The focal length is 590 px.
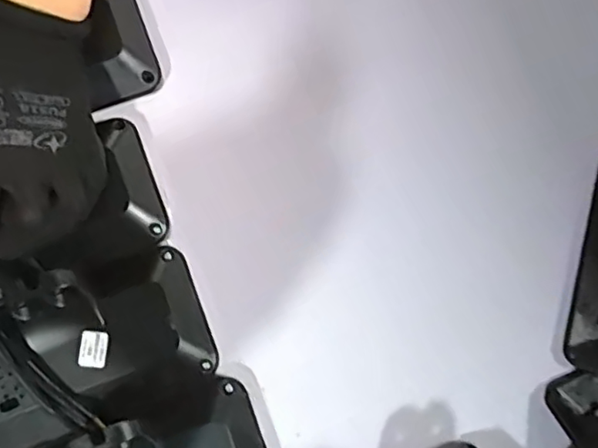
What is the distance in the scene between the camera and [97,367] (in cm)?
36.0

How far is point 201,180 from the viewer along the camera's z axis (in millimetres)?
421

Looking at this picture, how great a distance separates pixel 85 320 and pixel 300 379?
0.468ft

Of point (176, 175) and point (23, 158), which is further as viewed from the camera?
point (176, 175)

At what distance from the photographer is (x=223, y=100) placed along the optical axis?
0.444 m

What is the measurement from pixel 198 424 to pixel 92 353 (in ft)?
0.255

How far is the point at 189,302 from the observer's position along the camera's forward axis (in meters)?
0.381

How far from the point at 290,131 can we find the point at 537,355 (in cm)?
23.6

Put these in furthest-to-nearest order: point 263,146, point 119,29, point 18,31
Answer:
point 263,146 > point 119,29 > point 18,31

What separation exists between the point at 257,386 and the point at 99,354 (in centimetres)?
10.2

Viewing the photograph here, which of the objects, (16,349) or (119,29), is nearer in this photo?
(16,349)

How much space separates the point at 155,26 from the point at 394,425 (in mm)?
321

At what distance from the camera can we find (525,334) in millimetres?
402

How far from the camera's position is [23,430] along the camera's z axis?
35.4cm

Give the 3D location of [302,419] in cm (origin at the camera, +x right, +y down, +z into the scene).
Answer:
(0.2, 12.8, 38.6)

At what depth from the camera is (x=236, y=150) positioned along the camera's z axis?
0.440 m

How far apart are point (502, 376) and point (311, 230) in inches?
6.49

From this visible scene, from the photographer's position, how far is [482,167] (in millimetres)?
455

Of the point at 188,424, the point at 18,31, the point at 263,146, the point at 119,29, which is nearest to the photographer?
the point at 18,31

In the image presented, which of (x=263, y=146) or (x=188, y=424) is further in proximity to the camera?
(x=263, y=146)

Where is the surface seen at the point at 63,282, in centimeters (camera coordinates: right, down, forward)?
(-13.5, 3.4, 34.1)

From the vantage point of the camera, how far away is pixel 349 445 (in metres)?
0.385

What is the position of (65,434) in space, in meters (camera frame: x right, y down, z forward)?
(-0.139, 0.125, 0.351)
